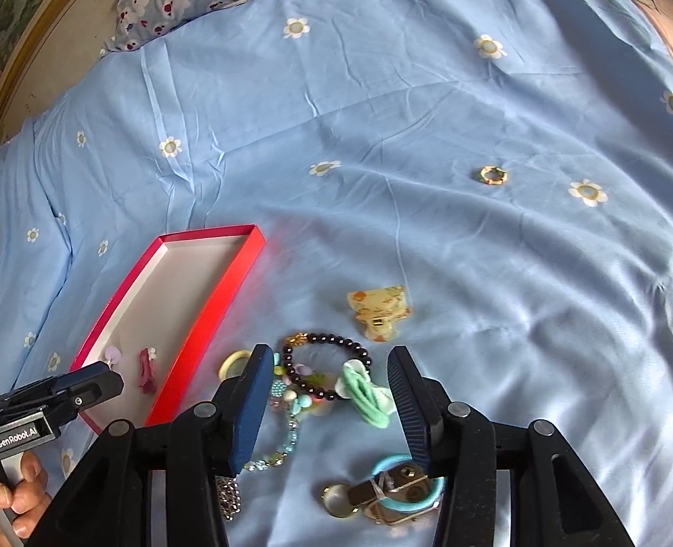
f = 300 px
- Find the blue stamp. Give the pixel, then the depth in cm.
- I can't see the blue stamp here.
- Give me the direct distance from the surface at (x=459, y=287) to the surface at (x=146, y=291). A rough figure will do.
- 39 cm
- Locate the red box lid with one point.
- (x=204, y=324)
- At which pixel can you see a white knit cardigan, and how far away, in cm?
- I can't spot any white knit cardigan.
